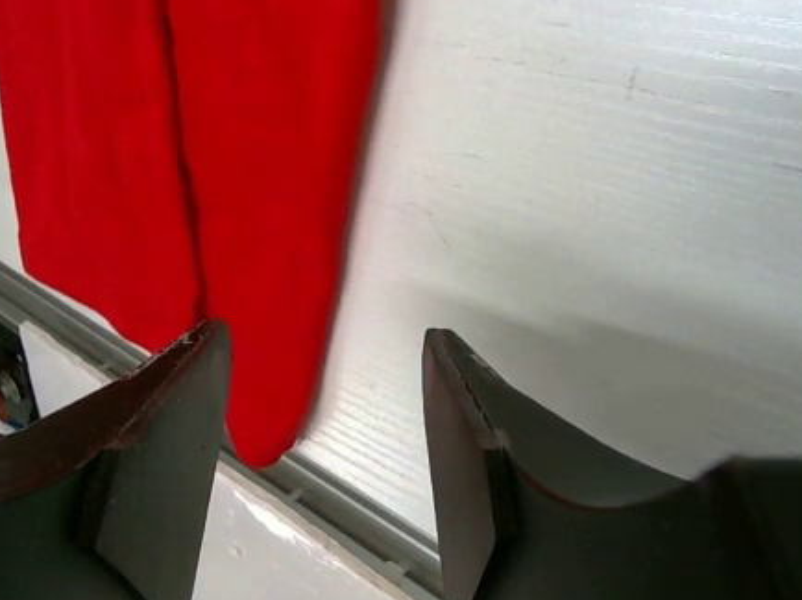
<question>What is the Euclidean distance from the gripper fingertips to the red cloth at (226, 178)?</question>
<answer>11.4 cm.</answer>
